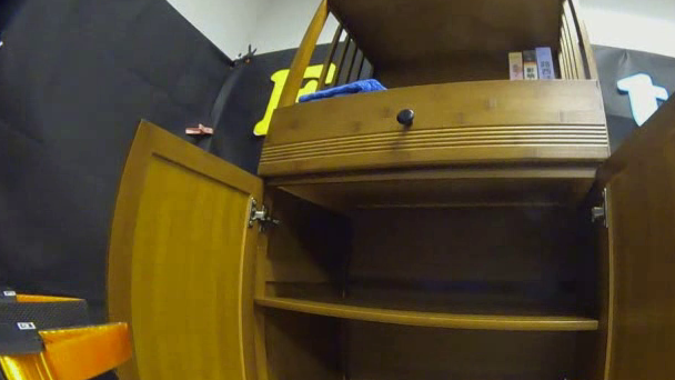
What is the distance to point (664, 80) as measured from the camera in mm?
838

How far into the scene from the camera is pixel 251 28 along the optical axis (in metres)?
2.15

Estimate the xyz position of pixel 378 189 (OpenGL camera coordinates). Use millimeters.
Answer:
(67, 1, -593)

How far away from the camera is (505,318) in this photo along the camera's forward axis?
405 millimetres

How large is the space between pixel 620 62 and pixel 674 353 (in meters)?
1.32

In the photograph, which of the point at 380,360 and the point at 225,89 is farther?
the point at 225,89

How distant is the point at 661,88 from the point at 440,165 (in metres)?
1.08

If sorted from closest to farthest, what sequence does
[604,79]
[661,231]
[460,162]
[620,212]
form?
1. [661,231]
2. [620,212]
3. [460,162]
4. [604,79]

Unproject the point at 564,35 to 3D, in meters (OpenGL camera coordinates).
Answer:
(0.487, 0.445, -0.649)

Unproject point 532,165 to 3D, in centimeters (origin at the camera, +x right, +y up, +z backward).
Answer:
(25.3, 4.3, -41.9)

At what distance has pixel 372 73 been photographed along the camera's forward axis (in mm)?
1106

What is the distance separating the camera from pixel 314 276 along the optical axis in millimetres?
716

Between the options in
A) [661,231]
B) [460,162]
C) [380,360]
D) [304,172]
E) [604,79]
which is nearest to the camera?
[661,231]

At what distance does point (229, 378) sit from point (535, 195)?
24.34 inches

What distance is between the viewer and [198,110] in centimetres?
129.5

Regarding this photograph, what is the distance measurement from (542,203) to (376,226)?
0.38 m

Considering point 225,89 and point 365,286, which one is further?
point 225,89

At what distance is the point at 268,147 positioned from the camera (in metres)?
0.65

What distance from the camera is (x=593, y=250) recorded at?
15.38 inches

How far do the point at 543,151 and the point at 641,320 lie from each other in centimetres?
27.7

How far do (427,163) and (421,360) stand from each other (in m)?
0.55

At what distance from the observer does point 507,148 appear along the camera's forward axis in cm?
43.5

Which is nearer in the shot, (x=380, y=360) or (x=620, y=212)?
(x=620, y=212)
